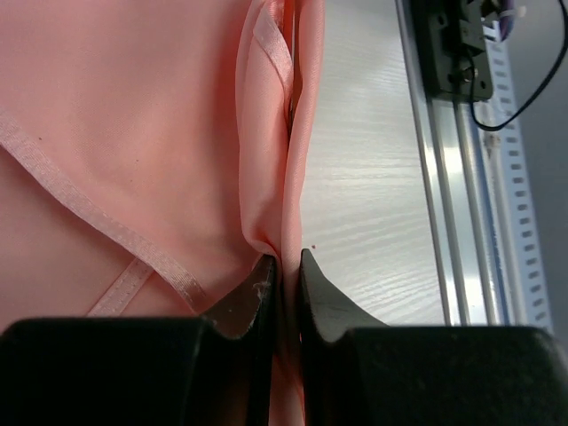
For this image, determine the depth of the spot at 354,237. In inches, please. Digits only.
7.2
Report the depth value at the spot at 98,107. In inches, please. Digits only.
4.8
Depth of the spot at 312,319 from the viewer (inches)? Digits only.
3.1
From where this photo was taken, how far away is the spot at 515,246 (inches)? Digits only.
10.4
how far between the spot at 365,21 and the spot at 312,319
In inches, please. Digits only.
7.6
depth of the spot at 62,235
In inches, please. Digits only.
4.4
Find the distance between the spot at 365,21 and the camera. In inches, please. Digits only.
8.1
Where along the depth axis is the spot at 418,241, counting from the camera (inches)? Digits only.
8.3
